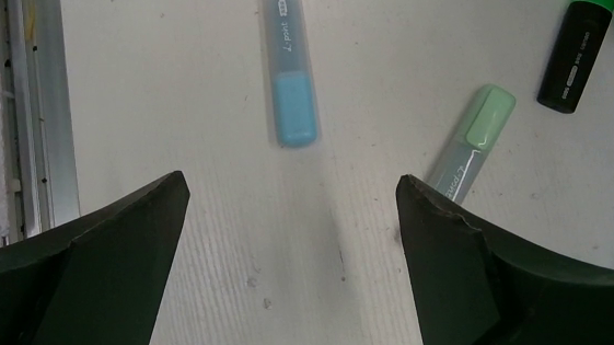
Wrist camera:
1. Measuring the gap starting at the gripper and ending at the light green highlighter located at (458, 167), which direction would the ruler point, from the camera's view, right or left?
Right
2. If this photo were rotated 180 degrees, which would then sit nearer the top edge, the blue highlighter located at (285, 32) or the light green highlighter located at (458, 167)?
The light green highlighter
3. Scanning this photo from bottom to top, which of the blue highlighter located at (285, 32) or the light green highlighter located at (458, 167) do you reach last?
The blue highlighter
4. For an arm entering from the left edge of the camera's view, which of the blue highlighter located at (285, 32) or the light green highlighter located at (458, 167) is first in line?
The blue highlighter
